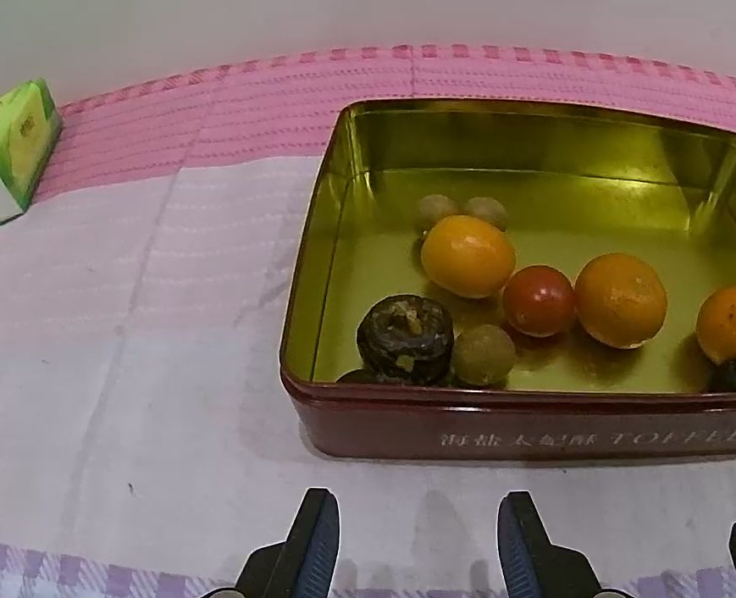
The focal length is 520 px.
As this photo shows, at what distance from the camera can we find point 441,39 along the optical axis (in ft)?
1.32

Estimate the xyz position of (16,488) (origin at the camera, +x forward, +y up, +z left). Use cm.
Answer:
(19.5, -8.2, 17.1)

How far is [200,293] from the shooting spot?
0.843ft

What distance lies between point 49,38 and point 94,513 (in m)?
0.45

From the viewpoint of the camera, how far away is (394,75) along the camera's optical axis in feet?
1.25

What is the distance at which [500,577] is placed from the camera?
158 millimetres

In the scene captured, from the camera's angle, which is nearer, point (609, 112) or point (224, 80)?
point (609, 112)

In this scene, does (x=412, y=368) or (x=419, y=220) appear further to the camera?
(x=419, y=220)

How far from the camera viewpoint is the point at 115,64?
42.0 centimetres

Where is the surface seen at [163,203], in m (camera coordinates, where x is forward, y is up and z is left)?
(0.310, 0.063, 0.129)

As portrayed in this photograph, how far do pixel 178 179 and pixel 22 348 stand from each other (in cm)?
14.6

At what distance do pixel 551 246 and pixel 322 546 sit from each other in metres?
0.20

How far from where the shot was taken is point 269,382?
8.64 inches

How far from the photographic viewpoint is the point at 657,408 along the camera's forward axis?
14.7 cm

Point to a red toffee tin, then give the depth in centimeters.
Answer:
[583,439], 16.7 centimeters

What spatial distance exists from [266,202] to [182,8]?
244mm

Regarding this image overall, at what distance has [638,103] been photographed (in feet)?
1.14

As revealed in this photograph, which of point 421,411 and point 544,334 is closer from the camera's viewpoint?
point 421,411
